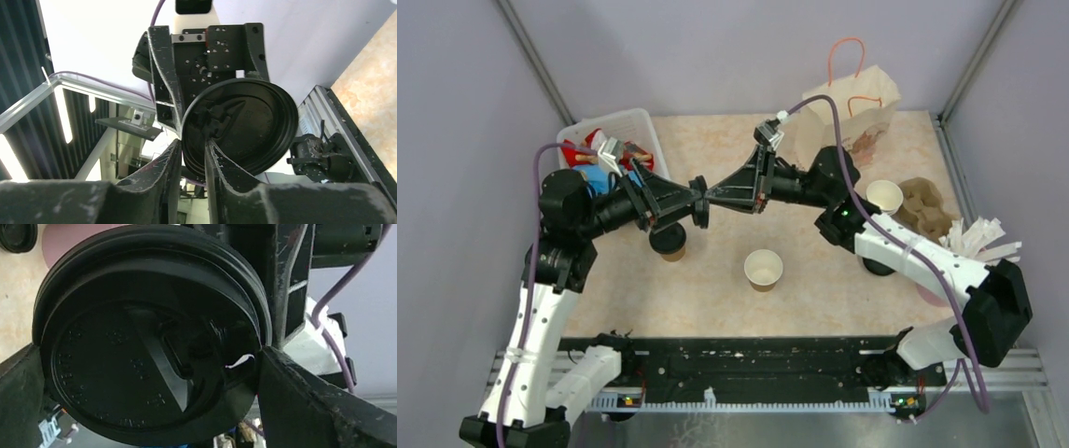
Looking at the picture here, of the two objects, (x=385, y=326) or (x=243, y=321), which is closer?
(x=243, y=321)

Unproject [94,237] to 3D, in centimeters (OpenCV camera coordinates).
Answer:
(-3.5, -3.3, 13.5)

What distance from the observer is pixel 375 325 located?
0.851m

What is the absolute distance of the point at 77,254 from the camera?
13.2 centimetres

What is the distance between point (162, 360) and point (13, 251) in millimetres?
535

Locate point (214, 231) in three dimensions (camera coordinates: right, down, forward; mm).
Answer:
(7, -50, 200)

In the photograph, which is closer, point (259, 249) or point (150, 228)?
point (150, 228)

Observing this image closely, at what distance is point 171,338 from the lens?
13.5 centimetres

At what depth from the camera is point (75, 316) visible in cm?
12.8

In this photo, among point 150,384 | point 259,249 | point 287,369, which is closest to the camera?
point 287,369

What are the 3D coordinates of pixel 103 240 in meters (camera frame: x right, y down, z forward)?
(-0.031, -0.031, 0.133)

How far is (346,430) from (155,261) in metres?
0.074

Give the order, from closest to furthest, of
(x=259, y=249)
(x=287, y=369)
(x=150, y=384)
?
(x=287, y=369), (x=150, y=384), (x=259, y=249)

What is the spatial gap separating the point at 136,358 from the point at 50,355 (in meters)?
0.028

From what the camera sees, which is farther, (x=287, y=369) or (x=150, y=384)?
(x=150, y=384)

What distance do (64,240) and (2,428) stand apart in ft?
2.118

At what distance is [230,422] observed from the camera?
148mm

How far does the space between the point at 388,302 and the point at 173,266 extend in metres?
0.791

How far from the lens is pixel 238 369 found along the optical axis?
139 millimetres

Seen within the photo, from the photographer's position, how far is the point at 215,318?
0.131m

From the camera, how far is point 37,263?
2.219 feet

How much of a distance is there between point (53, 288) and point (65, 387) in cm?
3.4

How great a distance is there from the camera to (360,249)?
0.303 meters
